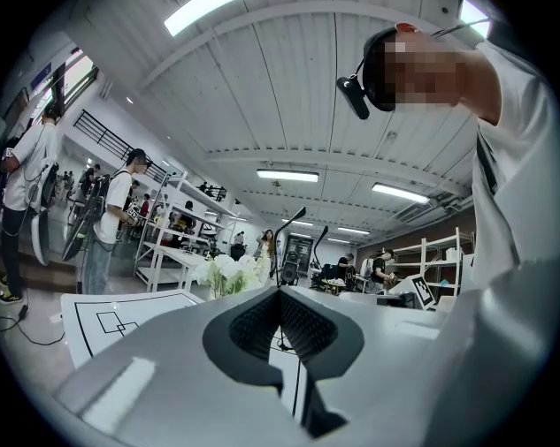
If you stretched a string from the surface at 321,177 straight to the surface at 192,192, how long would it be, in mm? I get 2727 mm.
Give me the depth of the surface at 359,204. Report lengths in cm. That's 359.6 cm.
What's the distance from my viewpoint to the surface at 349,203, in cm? It's 370.9 cm away.
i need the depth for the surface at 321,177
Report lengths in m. Depth: 2.849 m.
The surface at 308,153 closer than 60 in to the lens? No.
